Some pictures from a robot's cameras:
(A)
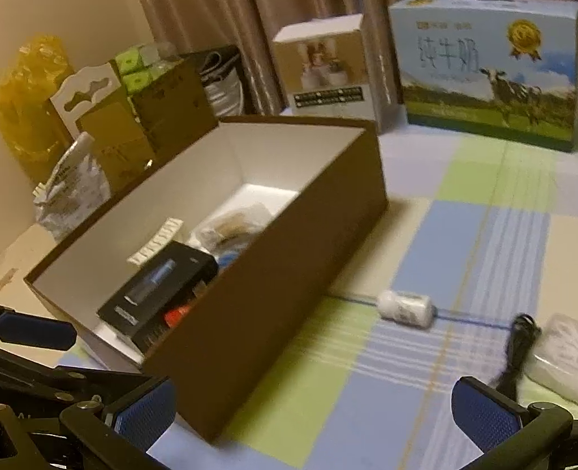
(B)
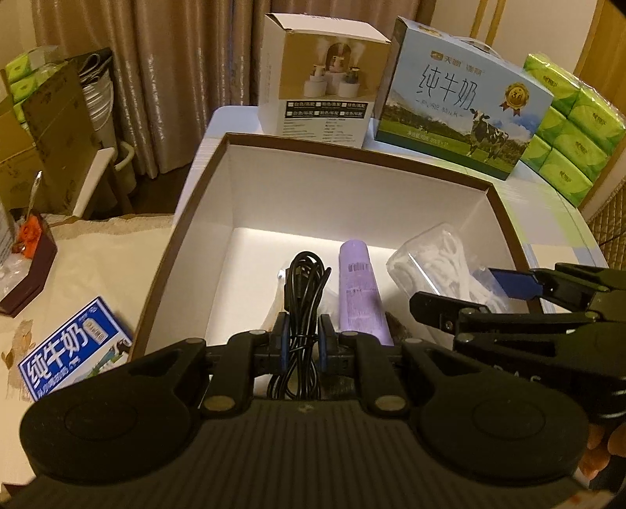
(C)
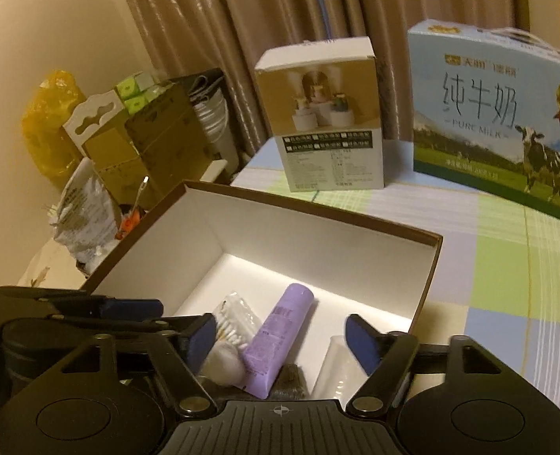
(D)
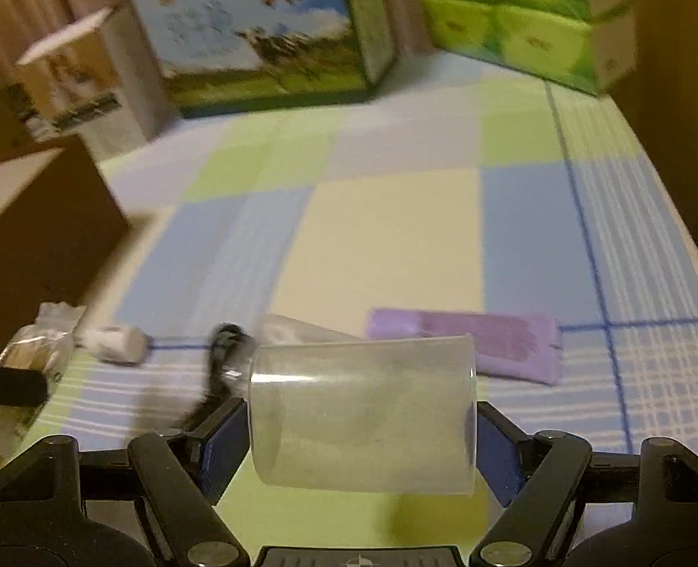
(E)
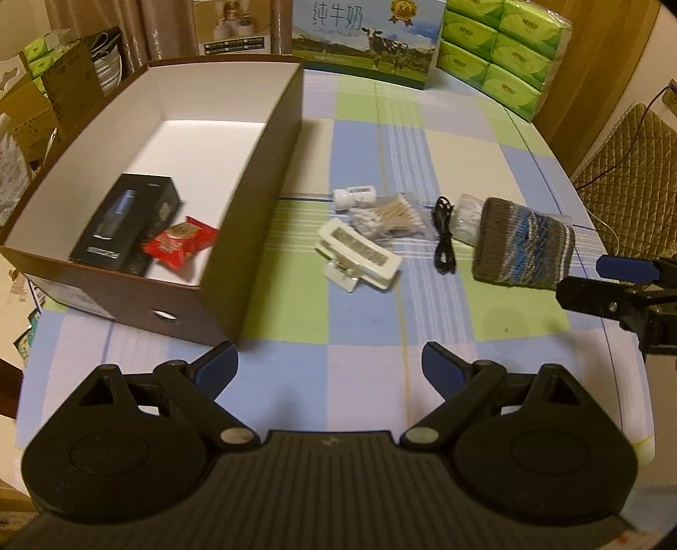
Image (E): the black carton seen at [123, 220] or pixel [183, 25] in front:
the black carton seen at [123, 220]
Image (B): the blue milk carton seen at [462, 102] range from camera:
0.358 m
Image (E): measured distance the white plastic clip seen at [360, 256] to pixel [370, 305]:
0.048 m
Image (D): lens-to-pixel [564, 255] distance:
0.319 m
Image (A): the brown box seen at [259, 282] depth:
0.336 m
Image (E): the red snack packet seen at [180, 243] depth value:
0.277 m
